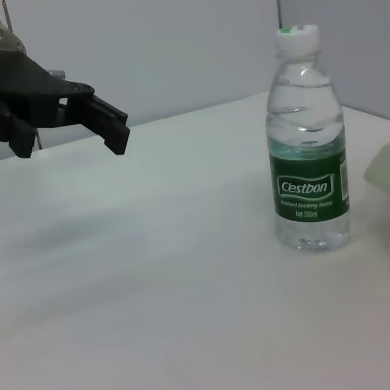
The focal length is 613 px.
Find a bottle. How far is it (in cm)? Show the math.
Position in the image: (306, 151)
Edges: (297, 27), (314, 250)
Apparent span = √((314 - 297)² + (250 - 27)²) = 224 px
Actual span ≈ 18.2 cm
Distance = focal length × actual span / apparent span = 613 × 18.2 / 224 = 49.8 cm
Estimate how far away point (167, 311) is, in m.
0.462
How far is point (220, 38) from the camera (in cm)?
93.4
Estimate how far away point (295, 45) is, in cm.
45.4
